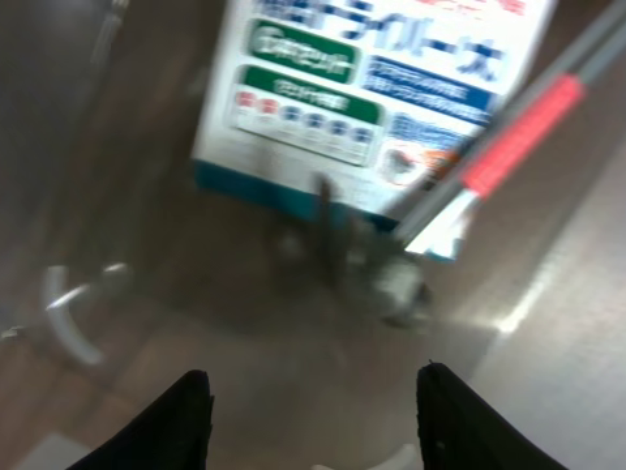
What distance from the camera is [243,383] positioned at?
15.5cm

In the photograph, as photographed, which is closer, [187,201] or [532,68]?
[532,68]

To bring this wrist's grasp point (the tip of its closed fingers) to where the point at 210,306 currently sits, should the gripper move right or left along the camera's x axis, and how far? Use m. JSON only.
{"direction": "left", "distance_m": 0.038}

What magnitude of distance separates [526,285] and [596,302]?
0.024m

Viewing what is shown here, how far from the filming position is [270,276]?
147 millimetres

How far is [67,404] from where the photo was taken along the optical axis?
0.545 feet

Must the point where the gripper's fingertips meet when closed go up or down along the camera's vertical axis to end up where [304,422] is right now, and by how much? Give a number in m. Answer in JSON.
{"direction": "down", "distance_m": 0.035}

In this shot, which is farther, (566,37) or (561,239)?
(561,239)

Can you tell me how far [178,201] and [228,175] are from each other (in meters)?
0.038

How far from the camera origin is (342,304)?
146 mm

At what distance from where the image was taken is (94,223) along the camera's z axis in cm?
15.0

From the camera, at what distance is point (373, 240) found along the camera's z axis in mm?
111

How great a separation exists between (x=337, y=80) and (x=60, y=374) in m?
0.150

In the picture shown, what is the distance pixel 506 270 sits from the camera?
0.138 meters

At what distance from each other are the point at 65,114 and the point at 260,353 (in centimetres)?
10.5

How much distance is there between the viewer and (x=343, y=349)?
149 millimetres

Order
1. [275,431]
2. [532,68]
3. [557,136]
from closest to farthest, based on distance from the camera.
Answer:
[532,68] < [557,136] < [275,431]

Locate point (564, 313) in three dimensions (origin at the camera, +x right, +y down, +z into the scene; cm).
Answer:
(8.4, 2.6, 13.9)

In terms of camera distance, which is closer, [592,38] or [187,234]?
[592,38]

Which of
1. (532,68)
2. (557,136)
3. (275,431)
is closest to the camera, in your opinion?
(532,68)

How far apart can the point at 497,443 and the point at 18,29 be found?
0.177m

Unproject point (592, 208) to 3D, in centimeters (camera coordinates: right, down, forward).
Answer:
(8.9, -0.9, 13.2)

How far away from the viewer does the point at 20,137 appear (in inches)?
5.80

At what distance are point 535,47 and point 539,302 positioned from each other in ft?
0.264

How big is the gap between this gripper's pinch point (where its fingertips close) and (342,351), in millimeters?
55

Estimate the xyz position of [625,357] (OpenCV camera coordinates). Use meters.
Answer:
(0.106, 0.041, 0.139)

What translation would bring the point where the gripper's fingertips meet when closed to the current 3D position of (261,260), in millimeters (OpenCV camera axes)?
(-19, -25, 51)
